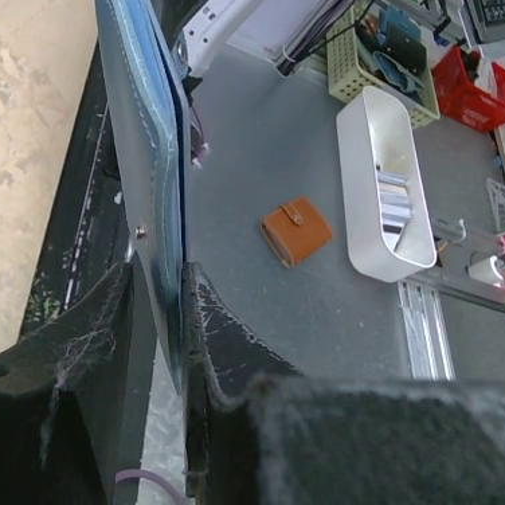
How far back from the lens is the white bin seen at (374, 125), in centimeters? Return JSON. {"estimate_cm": 91.2}
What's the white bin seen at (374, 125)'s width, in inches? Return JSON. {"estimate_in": 5.1}
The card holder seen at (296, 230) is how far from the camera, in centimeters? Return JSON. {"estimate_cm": 74.8}
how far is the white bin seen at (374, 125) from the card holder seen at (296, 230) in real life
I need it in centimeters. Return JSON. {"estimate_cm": 29.1}
